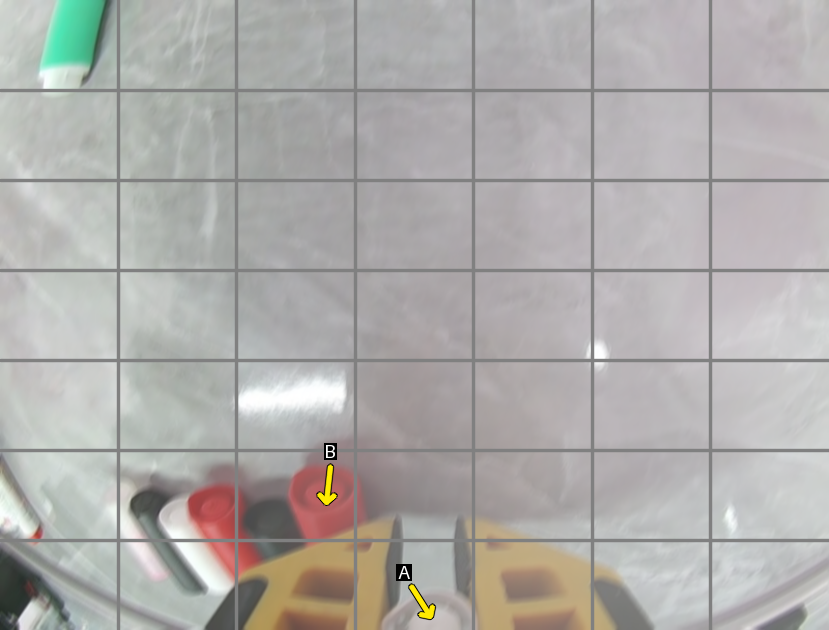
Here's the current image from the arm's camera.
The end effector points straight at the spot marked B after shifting 2.4 cm left and 1.0 cm up.
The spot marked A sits 3.3 cm from the gripper's fingertips.
